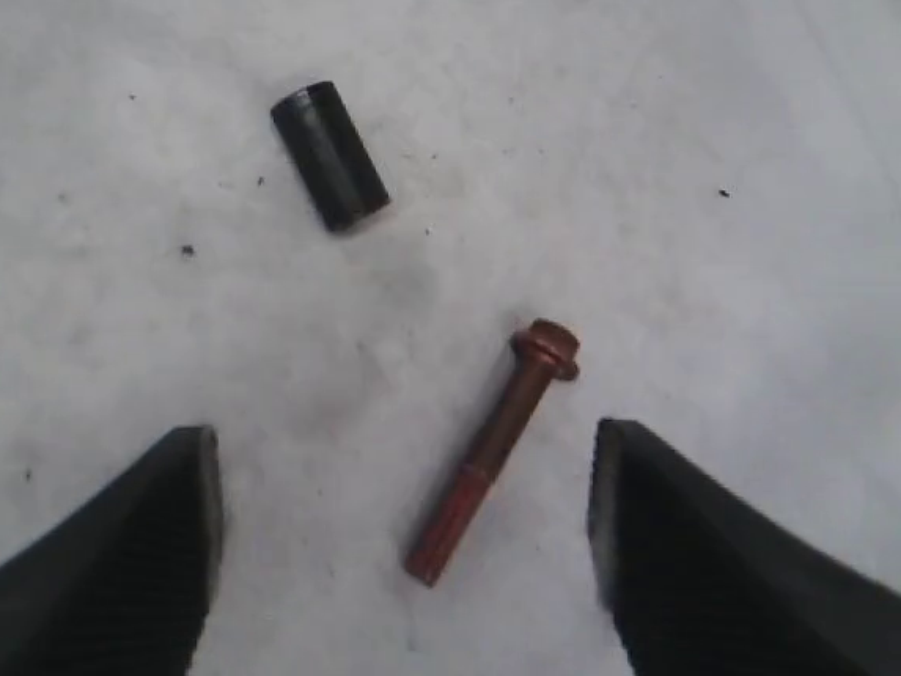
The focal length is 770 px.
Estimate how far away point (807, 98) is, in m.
0.296
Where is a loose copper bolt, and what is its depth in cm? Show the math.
Location: (496, 448)
Endpoints: (404, 561), (564, 327)
Span in the image = sqrt((564 - 404)^2 + (561 - 327)^2) = 283 px
Actual span: about 7.3 cm
Depth = focal length * actual span / span in the image = 770 * 7.3 / 283 = 19.9 cm
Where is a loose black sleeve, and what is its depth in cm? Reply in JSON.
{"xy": [330, 156], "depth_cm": 18.9}
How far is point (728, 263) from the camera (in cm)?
26.4
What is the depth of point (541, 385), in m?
0.209
